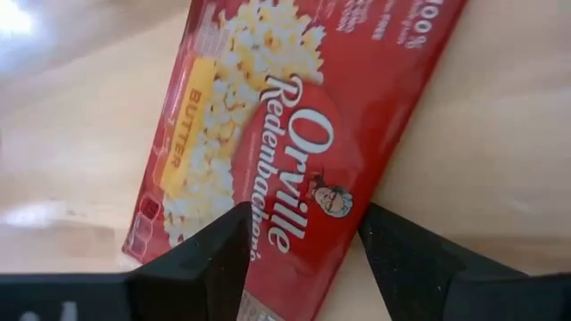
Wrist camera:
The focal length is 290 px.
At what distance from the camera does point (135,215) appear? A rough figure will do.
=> 14 cm
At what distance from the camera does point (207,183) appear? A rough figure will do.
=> 12 cm
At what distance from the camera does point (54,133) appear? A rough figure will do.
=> 19 cm
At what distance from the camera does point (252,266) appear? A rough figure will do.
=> 11 cm
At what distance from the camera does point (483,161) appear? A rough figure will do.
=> 9 cm
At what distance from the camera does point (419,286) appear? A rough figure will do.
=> 7 cm
